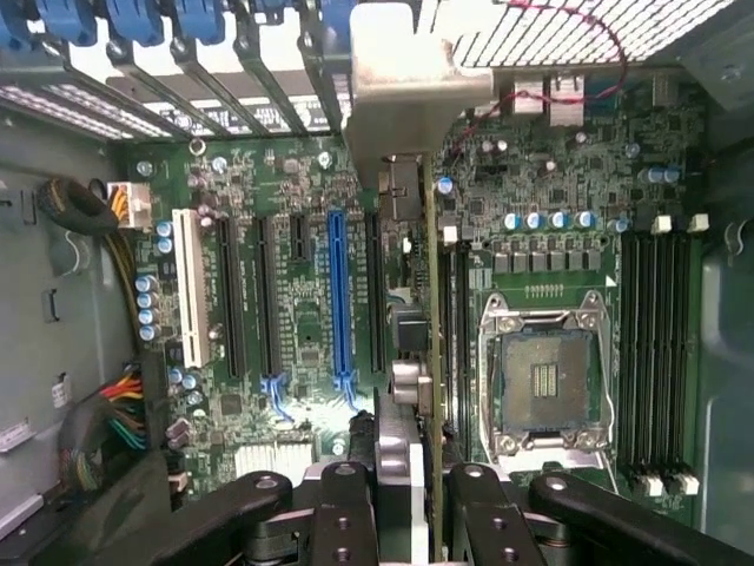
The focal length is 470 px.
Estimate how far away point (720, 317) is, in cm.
25.2
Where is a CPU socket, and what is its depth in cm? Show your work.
Position in the image: (548, 379)
Edge pixels: (542, 310), (547, 449)
Apparent span = √((547 − 542)² + (449 − 310)²) = 139 px
True span ≈ 8.1 cm
Depth = focal length × true span / apparent span = 470 × 8.1 / 139 = 27.4 cm
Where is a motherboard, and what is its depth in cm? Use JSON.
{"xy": [293, 308], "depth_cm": 26.3}
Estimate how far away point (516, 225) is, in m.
0.257
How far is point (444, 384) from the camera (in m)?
0.266
